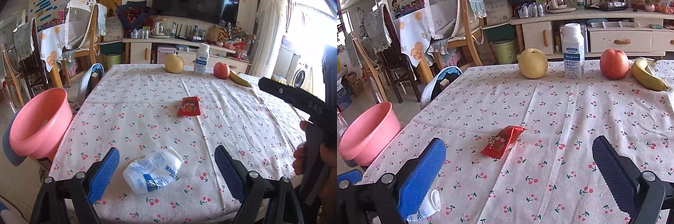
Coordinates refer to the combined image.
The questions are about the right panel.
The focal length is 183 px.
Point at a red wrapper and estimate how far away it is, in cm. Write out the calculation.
Position in the image: (502, 142)
Edges: (486, 156), (518, 126)
Size in pixels = sqrt((518 - 486)^2 + (156 - 126)^2) = 44 px
True size ≈ 7.3 cm
Depth = focal length * true size / size in pixels = 183 * 7.3 / 44 = 30.4 cm
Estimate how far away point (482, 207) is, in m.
0.20
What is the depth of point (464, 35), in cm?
147.8
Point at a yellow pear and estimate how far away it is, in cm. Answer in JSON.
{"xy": [532, 63], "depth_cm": 46.4}
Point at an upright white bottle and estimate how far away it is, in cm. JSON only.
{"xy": [573, 54], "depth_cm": 42.3}
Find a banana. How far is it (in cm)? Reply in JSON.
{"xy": [648, 73], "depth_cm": 34.6}
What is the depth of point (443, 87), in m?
0.63
